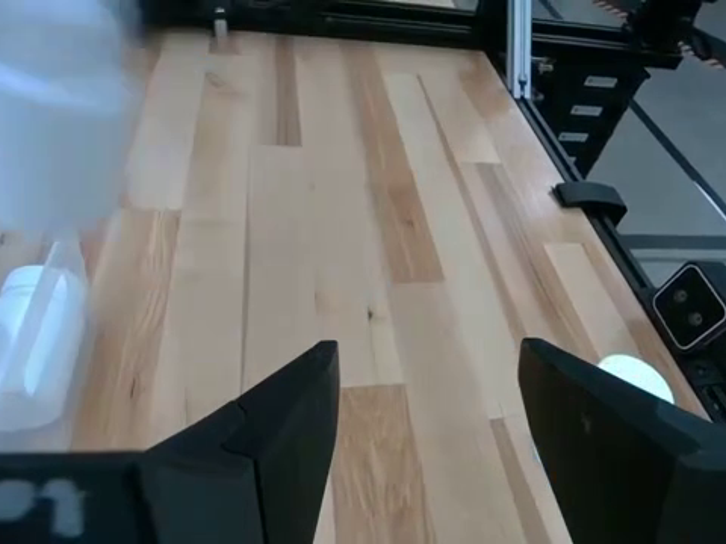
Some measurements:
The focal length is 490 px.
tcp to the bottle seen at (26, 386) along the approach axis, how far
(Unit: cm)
8.1 cm
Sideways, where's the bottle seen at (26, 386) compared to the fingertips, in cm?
Left by 16.5 cm
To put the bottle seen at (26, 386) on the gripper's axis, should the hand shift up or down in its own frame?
Down
